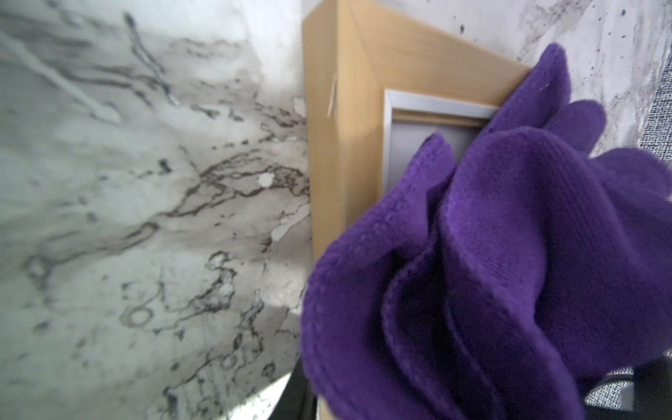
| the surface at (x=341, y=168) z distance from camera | 68 mm. |
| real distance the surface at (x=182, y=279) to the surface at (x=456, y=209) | 81 mm. |
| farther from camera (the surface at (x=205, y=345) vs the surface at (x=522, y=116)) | The surface at (x=522, y=116). |
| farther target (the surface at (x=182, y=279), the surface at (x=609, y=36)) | The surface at (x=609, y=36). |
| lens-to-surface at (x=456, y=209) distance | 69 mm. |
